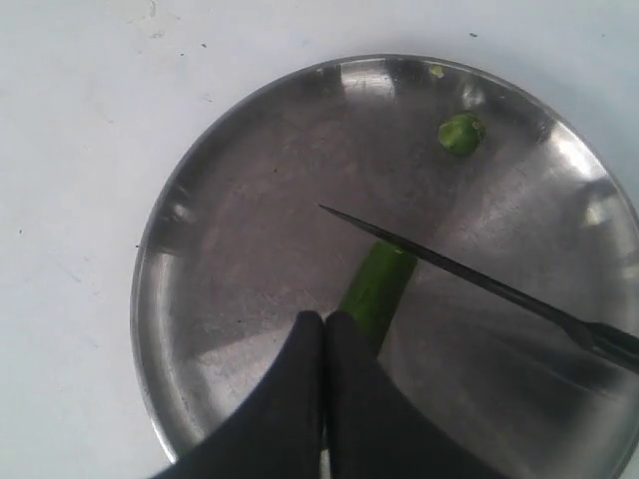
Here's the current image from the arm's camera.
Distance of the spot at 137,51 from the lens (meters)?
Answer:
Approximately 0.304 meters
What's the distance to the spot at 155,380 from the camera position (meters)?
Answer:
Approximately 0.247 meters
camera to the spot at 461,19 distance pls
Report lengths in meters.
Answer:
Approximately 0.305 meters
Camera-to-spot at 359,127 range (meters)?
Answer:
Approximately 0.283 meters
